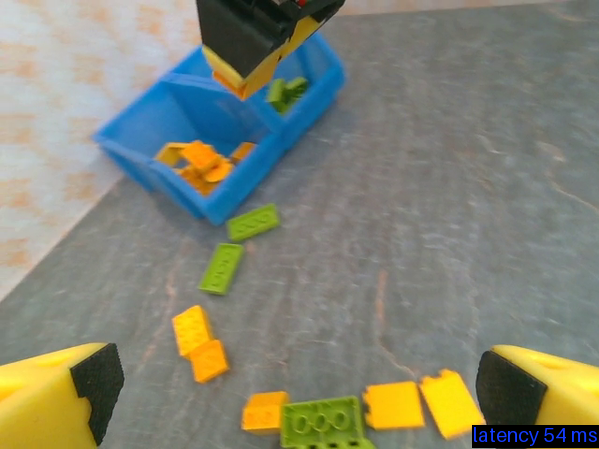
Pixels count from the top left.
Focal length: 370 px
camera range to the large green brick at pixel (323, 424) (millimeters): 293
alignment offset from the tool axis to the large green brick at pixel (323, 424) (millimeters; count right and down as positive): (20, 199)
